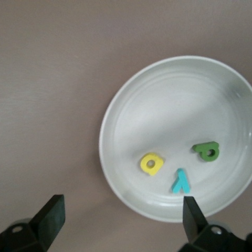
estimated depth of point (126, 70) ... 23.7 centimeters
straight-line distance point (95, 208) to the beige plate at (179, 100) ... 17.8 centimeters
camera range to the beige plate at (179, 100) ... 24.2 centimeters
point (216, 89) vs point (95, 208) closest ... Point (216, 89)
camera depth of point (169, 165) ... 25.8 centimeters
point (202, 126) range from camera ... 24.9 centimeters
sensor-to-point (72, 193) distance ... 26.6 centimeters
